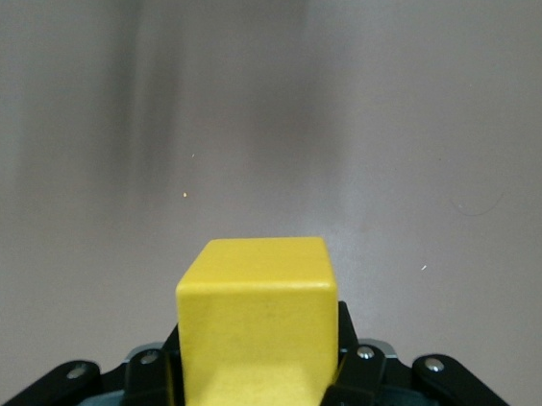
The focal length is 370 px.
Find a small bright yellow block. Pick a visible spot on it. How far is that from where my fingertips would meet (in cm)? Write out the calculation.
Where the fingertips would meet: pixel (267, 320), depth ≈ 16.4 cm
Small bright yellow block: pixel (258, 305), depth ≈ 11.5 cm
Ahead = object depth - fingertip depth = 11.5 - 16.4 = -4.9 cm
Right of the fingertips ≈ 0.0 cm
Down from the fingertips ≈ -2.2 cm
Total distance = √(ahead² + right² + down²) = √((-4.9)² + 0.0² + (-2.2)²) = 5.4 cm
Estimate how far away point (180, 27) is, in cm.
40.3
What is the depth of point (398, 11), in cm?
39.5
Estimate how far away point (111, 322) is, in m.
0.421
